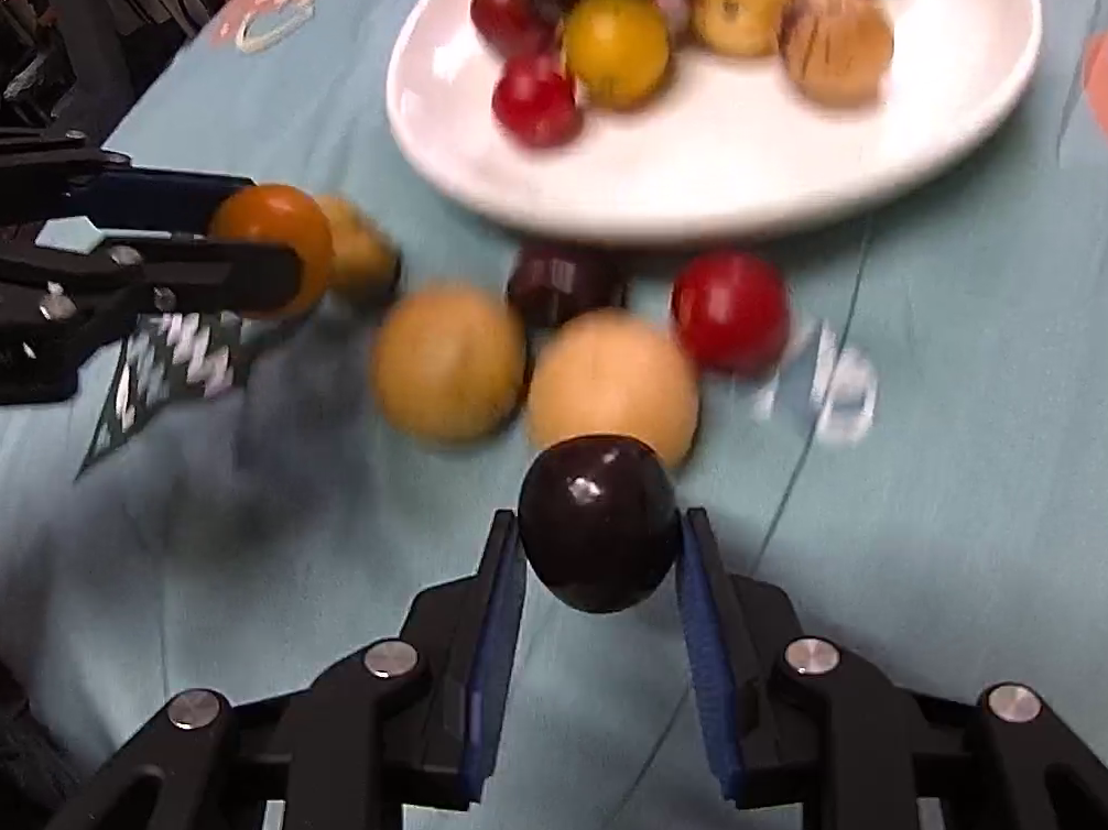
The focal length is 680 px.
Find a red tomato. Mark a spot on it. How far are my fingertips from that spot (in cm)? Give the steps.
Where the fingertips would meet: at (609, 546), depth ≈ 12.9 cm
Red tomato: at (731, 303), depth ≈ 16.4 cm
Ahead = object depth - fingertip depth = 16.4 - 12.9 = 3.5 cm
Right of the fingertips ≈ 3.0 cm
Down from the fingertips ≈ -5.0 cm
Total distance = √(ahead² + right² + down²) = √(3.5² + 3.0² + (-5.0)²) = 6.8 cm
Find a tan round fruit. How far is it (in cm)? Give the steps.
Location: (615, 372)
Opposite edges: (535, 373), (697, 396)
Size in the image = √((697 - 535)² + (396 - 373)²) = 164 px
Actual size ≈ 3.9 cm
Depth = focal length × actual size / size in the image = 680 × 3.9 / 164 = 16.2 cm
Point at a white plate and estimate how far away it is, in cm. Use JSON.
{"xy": [731, 154], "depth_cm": 21.0}
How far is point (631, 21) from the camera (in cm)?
20.7
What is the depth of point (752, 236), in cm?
19.8
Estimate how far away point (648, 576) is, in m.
0.106
